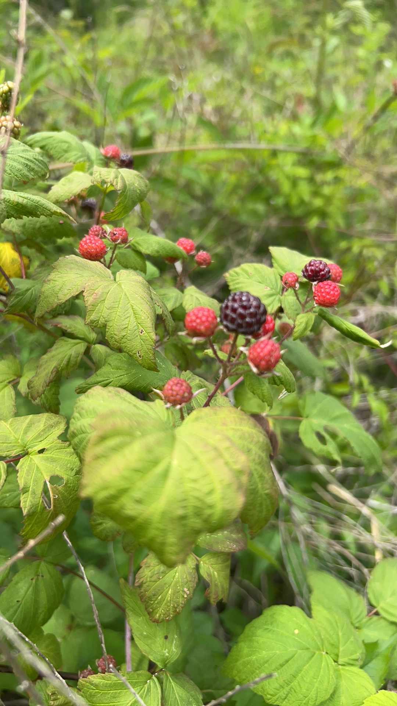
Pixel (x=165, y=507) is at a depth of 13.0 cm.
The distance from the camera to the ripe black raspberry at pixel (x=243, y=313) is 15.6 cm.
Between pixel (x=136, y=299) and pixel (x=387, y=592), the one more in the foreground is pixel (x=136, y=299).
